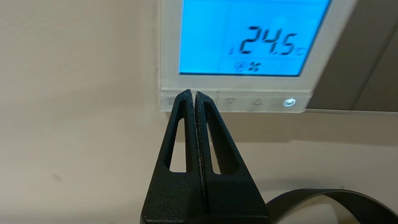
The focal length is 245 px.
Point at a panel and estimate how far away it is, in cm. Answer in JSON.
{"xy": [170, 43], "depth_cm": 11.5}
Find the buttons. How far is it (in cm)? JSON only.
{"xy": [256, 101], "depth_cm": 13.6}
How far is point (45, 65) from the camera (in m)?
0.14
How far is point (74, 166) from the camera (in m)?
0.20
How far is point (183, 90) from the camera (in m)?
0.13
